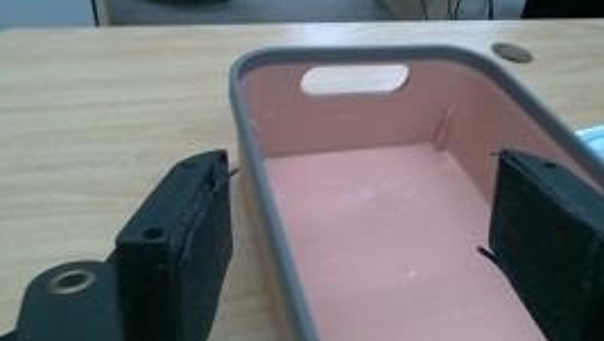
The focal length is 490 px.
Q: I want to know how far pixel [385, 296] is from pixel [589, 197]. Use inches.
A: 8.9 inches
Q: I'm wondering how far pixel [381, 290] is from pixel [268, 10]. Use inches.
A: 69.7 inches
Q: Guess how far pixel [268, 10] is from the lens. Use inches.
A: 75.2 inches
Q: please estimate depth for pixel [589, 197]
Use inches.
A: 3.1 inches
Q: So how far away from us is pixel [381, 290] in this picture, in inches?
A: 11.7 inches
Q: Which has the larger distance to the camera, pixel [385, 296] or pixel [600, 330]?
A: pixel [385, 296]
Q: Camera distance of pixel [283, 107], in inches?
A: 13.8 inches
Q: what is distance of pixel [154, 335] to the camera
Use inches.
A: 2.8 inches
